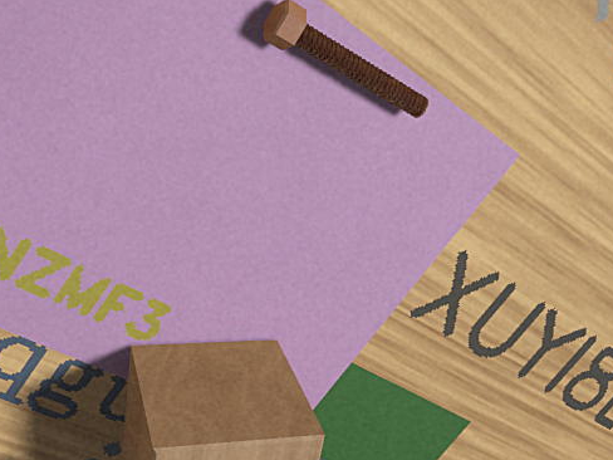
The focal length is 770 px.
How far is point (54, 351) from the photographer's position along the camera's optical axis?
0.134 metres

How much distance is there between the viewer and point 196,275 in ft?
0.447

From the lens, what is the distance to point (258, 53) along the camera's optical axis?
0.121m

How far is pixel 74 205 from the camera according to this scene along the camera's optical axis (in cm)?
12.3

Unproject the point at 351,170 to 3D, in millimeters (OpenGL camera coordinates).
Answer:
(8, 11, -137)

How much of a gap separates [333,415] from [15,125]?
88mm

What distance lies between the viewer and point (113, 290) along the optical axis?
13.2 centimetres

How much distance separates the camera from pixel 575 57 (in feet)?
0.463

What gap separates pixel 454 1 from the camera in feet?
0.422

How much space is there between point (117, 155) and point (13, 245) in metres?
0.023

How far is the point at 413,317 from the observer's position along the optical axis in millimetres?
157

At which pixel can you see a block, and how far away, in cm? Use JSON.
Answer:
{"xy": [217, 450], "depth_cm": 11.9}

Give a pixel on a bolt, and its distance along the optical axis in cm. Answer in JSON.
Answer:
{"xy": [338, 57], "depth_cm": 12.1}

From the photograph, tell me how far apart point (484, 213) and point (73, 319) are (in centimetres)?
7.9

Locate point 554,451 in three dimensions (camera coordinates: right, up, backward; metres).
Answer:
(0.060, -0.053, -0.191)

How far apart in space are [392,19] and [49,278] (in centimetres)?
7.1
